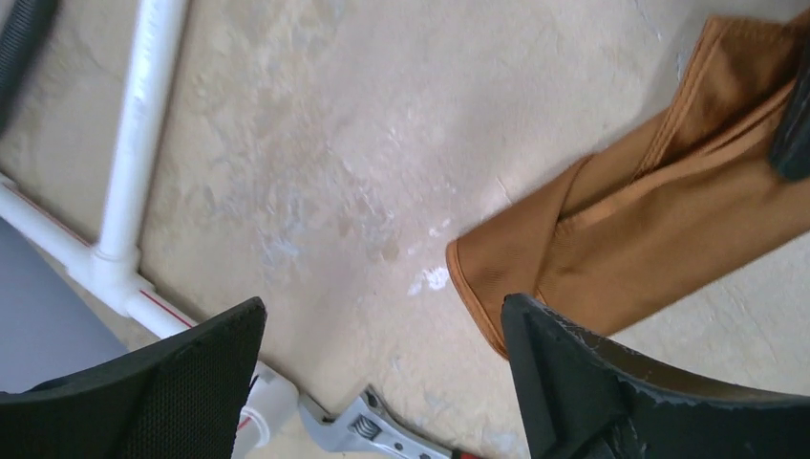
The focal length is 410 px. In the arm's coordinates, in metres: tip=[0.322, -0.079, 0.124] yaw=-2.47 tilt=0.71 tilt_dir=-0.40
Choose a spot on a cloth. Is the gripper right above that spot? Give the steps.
Cloth: at (668, 209)
Going straight down, the gripper lands at: (460, 242)
Gap right in the picture ≈ 0.102 m
Gap up in the picture ≈ 0.025 m
Picture right, in the arm's axes = (cos(yaw), sin(yaw)) = (cos(-2.47), sin(-2.47)) = (-0.783, -0.622)
Picture up, in the arm's axes = (-sin(yaw), cos(yaw)) = (0.622, -0.783)
Move = gap right · picture right + gap up · picture up = 0.102 · (-0.783, -0.622) + 0.025 · (0.622, -0.783) = (-0.064, -0.083) m
New position = tip + move = (0.322, -0.079) + (-0.064, -0.083) = (0.258, -0.162) m
Distance to move = √((-0.064)² + (-0.083)²) = 0.105 m
Lined up (within 0.02 m)? 0.105 ≥ 0.02, so no
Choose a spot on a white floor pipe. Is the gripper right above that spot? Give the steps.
White floor pipe: at (102, 265)
Going straight down, the gripper lands at: (460, 242)
Gap right in the picture ≈ -0.293 m
Gap up in the picture ≈ -0.043 m
Picture right, in the arm's axes = (cos(yaw), sin(yaw)) = (cos(-2.47), sin(-2.47)) = (-0.783, -0.622)
Picture up, in the arm's axes = (-sin(yaw), cos(yaw)) = (0.622, -0.783)
Move = gap right · picture right + gap up · picture up = -0.293 · (-0.783, -0.622) + (-0.043) · (0.622, -0.783) = (0.203, 0.216) m
New position = tip + move = (0.322, -0.079) + (0.203, 0.216) = (0.525, 0.137) m
Distance to move = √(0.203² + 0.216²) = 0.296 m
Lined up (within 0.02 m)? 0.296 ≥ 0.02, so no
